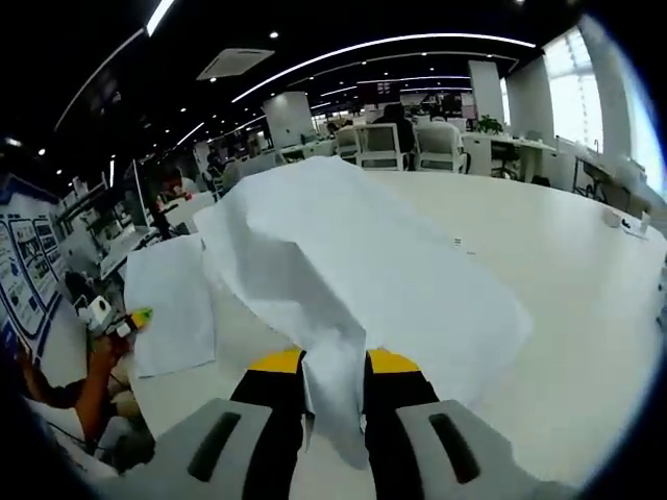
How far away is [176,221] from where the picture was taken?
5.366 ft

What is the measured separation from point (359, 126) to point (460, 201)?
1790 millimetres

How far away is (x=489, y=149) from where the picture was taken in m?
2.05

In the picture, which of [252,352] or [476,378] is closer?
[476,378]

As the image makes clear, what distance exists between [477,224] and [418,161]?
6.651 ft

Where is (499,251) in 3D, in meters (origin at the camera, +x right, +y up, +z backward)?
(0.330, 0.002, -0.346)

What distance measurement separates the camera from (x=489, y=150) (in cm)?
205.9

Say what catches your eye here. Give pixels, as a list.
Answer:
- white table (584,302)

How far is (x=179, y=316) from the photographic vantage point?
33.7cm

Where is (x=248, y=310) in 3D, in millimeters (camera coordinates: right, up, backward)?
(-153, -105, -363)

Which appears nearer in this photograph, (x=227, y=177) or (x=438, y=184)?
(x=438, y=184)

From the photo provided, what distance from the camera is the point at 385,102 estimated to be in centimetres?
238.0

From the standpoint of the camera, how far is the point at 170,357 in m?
0.28

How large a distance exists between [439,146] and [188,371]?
8.120 feet

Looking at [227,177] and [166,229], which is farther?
[227,177]

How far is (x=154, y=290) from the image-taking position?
330mm

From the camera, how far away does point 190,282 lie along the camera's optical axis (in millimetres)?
372

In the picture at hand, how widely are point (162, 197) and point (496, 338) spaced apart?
3698 mm
